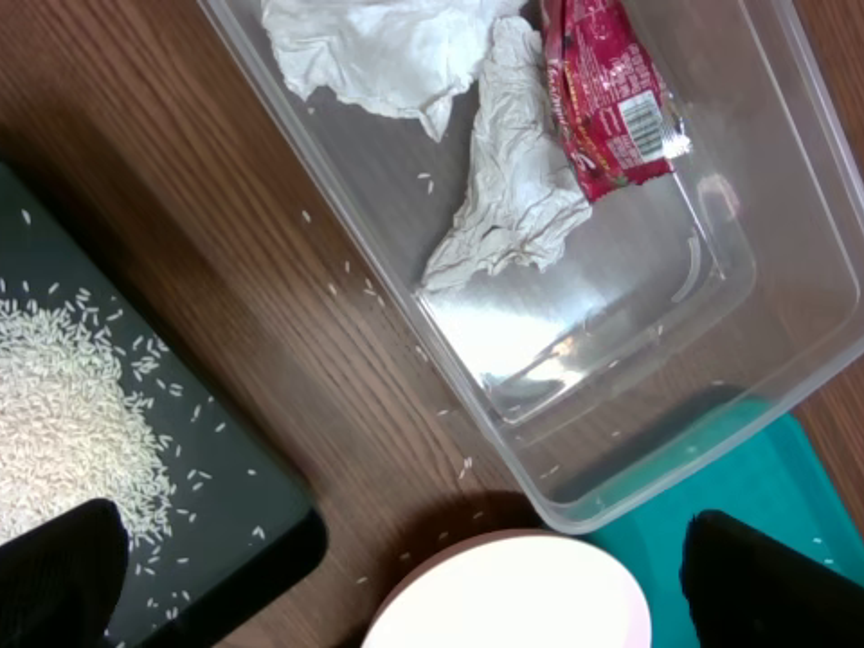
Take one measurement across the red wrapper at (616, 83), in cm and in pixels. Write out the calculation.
Physical size ≈ 5.4 cm
Edge pixels: (553, 106), (655, 70)
Apparent size = √((655 - 553)² + (106 - 70)²) = 108 px
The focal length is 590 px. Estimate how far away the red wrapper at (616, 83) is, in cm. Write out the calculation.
Distance from the camera = focal length · physical size / apparent size = 590 · 5.4 / 108 = 29.5 cm
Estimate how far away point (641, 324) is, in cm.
34.6
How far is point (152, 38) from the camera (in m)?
0.284
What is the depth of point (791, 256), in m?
0.292
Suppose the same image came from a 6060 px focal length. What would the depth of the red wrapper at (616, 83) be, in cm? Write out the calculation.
Distance from the camera = focal length · physical size / apparent size = 6060 · 5.4 / 108 = 303.0 cm
